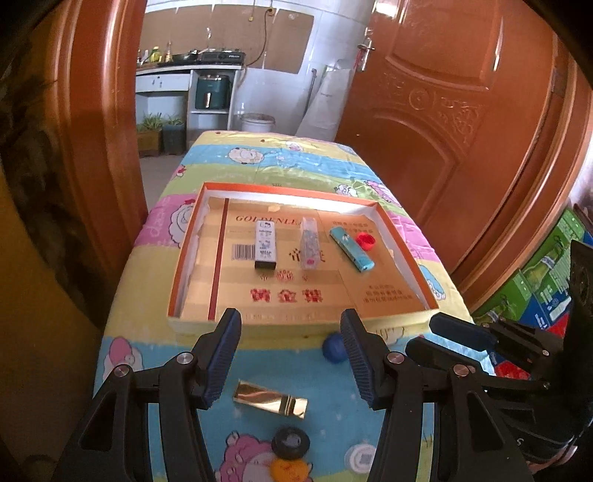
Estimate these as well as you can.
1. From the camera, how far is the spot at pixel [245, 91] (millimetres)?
1636
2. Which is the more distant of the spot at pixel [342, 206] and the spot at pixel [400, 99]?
spot at pixel [400, 99]
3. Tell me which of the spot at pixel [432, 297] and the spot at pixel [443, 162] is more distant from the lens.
spot at pixel [443, 162]
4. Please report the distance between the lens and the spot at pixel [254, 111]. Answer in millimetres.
1780
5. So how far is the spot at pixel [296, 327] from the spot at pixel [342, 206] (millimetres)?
251
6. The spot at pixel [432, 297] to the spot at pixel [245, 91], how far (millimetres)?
2131
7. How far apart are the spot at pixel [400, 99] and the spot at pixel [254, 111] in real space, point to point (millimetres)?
1535
